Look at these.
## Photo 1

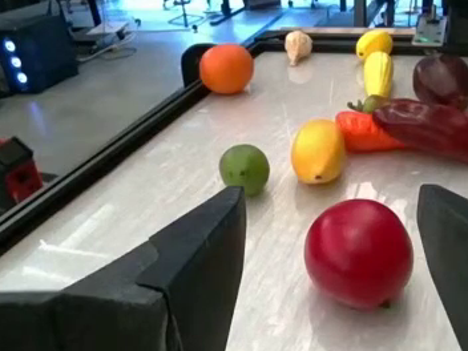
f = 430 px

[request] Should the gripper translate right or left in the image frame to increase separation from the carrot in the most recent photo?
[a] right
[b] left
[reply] [b] left
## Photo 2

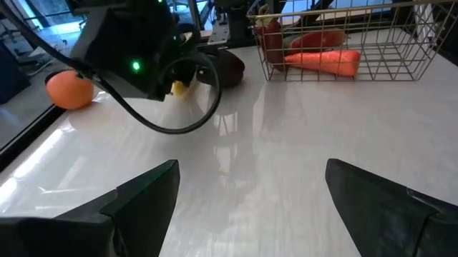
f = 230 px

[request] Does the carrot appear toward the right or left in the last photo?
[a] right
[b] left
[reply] [a] right
